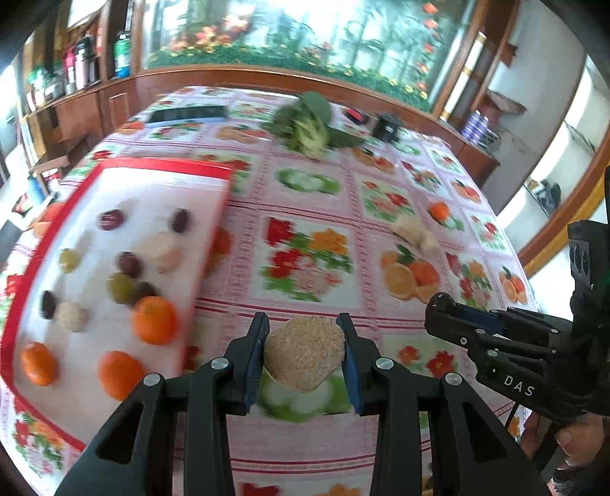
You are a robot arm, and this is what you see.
Question: Between the spot at <426, 98> and the spot at <456, 216>, what's the distance in mm? Number only.
Answer: 1206

Question: What is the Euclidean distance between the spot at <377, 301> and the spot at <336, 311> in mm? Number only.
Answer: 45

Question: How much farther from the viewer is the spot at <426, 98> than the spot at <259, 246> in mm? Number only.
Answer: 808

Question: From the camera, how far is the spot at <132, 190> in mm? Number only.
Answer: 224

